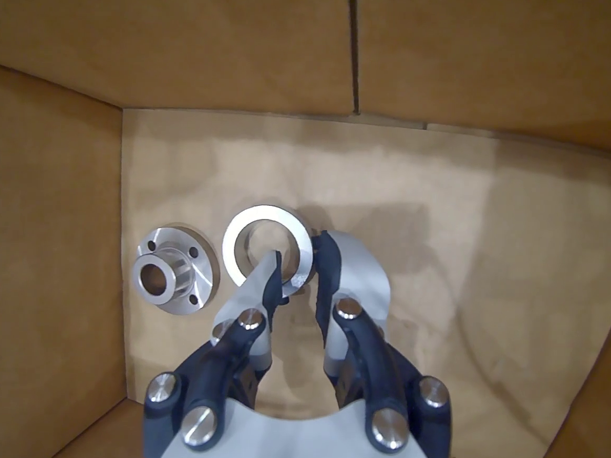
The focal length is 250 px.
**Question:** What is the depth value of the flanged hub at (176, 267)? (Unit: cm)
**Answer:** Approximately 14.1 cm.

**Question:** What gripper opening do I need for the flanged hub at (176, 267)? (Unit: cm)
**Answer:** Approximately 5.6 cm.

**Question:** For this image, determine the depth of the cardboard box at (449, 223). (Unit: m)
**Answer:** Approximately 0.119 m.

